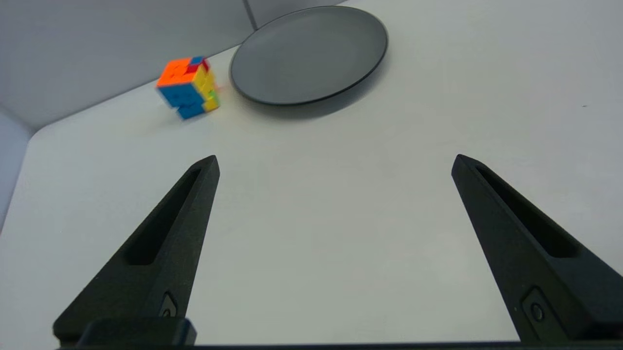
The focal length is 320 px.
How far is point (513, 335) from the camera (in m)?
0.22
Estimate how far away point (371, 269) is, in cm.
26.8
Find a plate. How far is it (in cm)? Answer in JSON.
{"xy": [309, 54], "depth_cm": 45.7}
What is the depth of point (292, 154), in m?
0.36
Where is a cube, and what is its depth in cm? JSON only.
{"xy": [188, 86], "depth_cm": 40.0}
